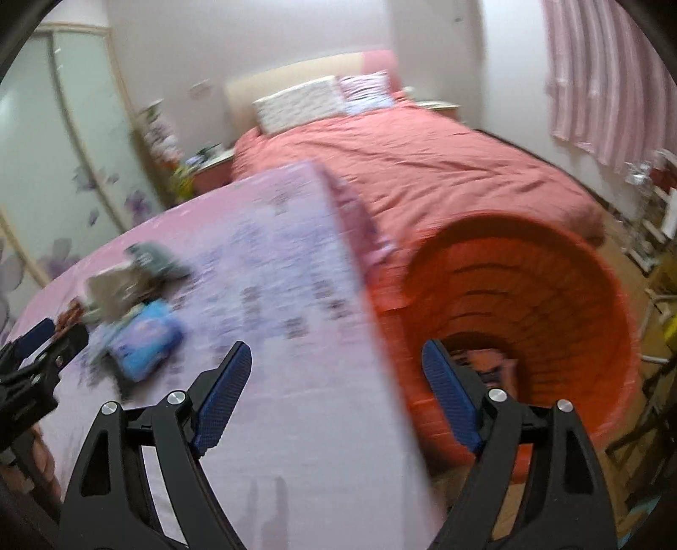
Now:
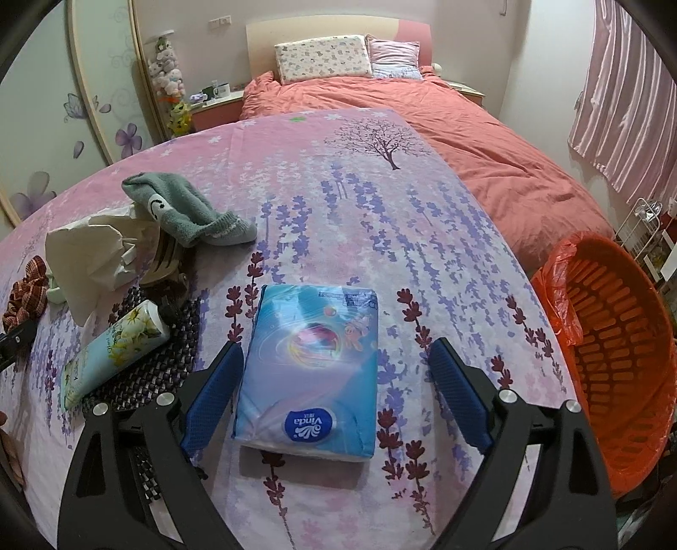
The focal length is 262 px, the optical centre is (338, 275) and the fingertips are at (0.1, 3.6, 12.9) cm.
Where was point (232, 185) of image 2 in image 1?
[190, 243]
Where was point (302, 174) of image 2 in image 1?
[227, 229]
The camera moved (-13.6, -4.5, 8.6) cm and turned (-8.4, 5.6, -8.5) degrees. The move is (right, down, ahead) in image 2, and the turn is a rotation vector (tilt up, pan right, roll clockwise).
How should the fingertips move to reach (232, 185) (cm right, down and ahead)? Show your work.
Same point in image 1: (190, 243)
Lens distortion: too large to triangulate
Estimated depth ≈ 20.3 cm
Right of the camera ≈ -9.2 cm
Down from the camera ≈ -7.8 cm
From the fingertips = (right, down, depth) - fingertips = (-9.2, -7.8, 20.3) - (0.1, 3.6, 12.9) = (-9.3, -11.4, 7.4) cm
Would the fingertips close on that exact spot? no
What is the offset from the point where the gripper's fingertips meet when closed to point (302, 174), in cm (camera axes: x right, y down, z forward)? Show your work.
Same point in image 1: (227, 229)
Lens distortion: too large to triangulate
Estimated depth ≈ 20.7 cm
Right of the camera ≈ -3.0 cm
Down from the camera ≈ -8.5 cm
From the fingertips = (right, down, depth) - fingertips = (-3.0, -8.5, 20.7) - (0.1, 3.6, 12.9) = (-3.1, -12.1, 7.8) cm
Would the fingertips close on that exact spot? no
